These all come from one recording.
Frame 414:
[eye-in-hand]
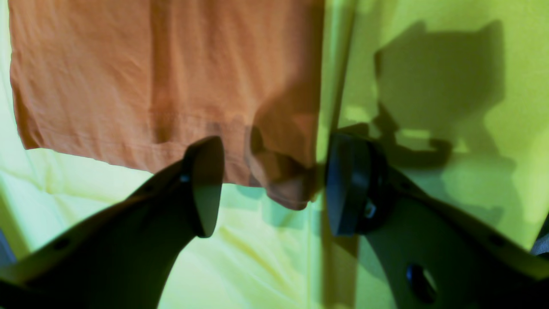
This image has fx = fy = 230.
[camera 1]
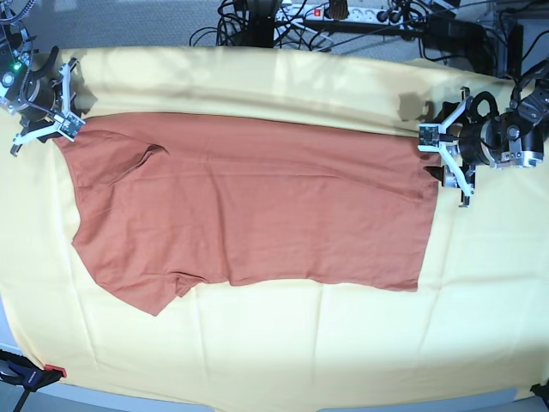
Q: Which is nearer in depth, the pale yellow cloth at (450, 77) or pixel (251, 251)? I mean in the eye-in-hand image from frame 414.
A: pale yellow cloth at (450, 77)
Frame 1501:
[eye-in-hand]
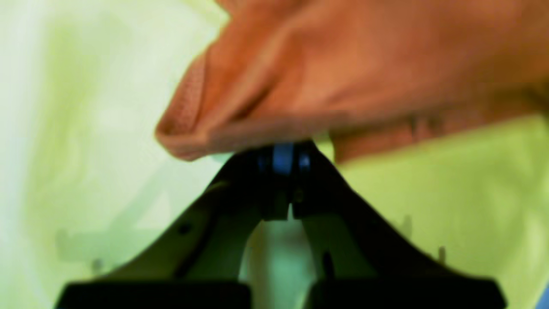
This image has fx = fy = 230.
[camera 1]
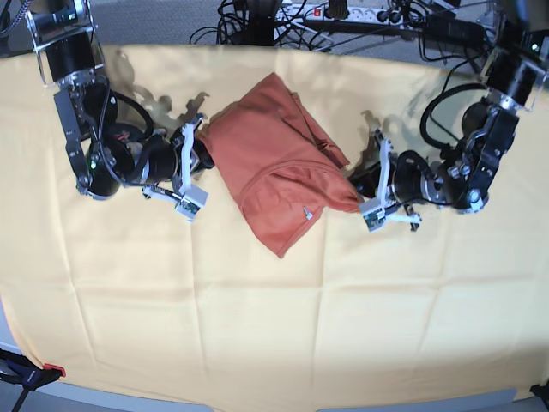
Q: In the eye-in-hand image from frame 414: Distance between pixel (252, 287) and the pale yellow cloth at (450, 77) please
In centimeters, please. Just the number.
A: 19.3
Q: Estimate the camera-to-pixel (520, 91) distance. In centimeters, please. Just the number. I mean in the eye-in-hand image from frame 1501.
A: 12.4
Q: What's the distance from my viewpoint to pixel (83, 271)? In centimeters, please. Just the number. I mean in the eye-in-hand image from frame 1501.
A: 12.1
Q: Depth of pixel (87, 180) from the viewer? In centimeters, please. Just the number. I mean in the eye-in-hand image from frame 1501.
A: 11.8
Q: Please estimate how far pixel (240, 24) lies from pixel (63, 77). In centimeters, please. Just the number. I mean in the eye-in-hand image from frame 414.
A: 16.1
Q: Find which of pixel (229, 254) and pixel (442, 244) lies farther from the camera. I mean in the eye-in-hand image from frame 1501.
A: pixel (442, 244)
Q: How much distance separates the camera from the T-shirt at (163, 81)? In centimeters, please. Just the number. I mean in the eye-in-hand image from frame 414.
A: 14.5
